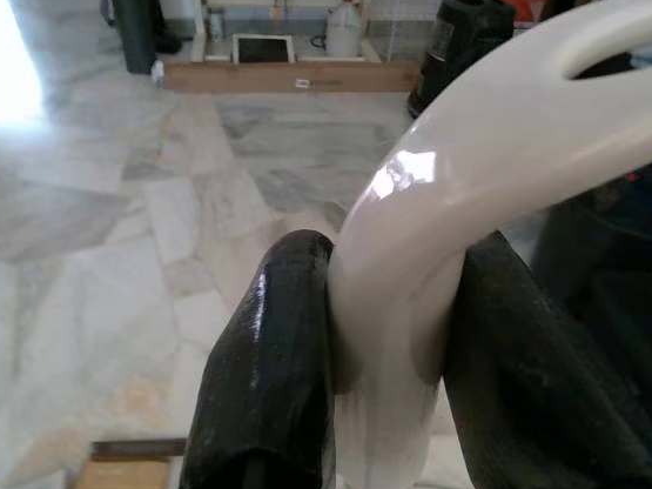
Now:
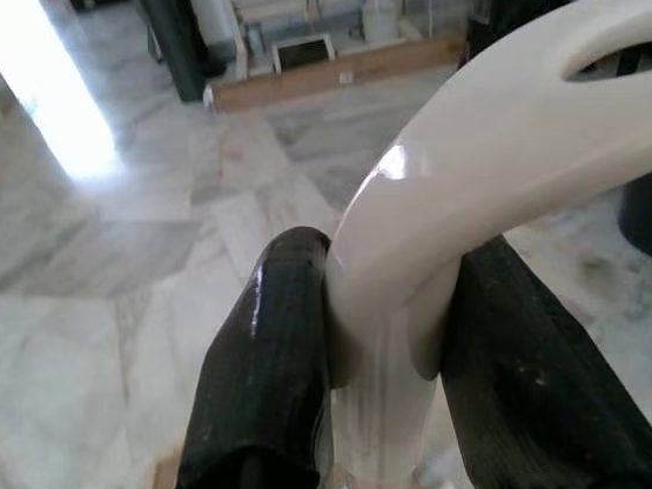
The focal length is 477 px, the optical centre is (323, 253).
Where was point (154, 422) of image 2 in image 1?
[44, 402]
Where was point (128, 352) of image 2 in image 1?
[26, 323]
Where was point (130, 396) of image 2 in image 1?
[21, 371]
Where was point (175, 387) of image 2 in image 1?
[74, 367]
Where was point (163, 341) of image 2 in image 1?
[69, 317]
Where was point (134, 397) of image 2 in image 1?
[25, 373]
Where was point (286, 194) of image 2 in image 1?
[224, 186]
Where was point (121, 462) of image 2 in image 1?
out of view
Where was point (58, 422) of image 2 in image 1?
out of view
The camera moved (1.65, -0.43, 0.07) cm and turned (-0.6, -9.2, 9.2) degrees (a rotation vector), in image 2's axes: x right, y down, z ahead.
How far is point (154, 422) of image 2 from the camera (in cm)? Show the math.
Match in image 1: (44, 402)
Lens distortion: small
Corrected for the turn = (44, 402) rotated by (0.6, 9.2, -9.2) degrees = (163, 420)
Parallax in x = 163 - 154 = 9 px, too small to triangulate
Estimated depth ~ 89.5 cm
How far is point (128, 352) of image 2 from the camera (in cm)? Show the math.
Match in image 1: (26, 323)
Lens distortion: small
Corrected for the turn = (26, 323) rotated by (0.6, 9.2, -9.2) degrees = (136, 350)
Parallax in x = 136 - 128 = 8 px, too small to triangulate
Estimated depth ~ 102.4 cm
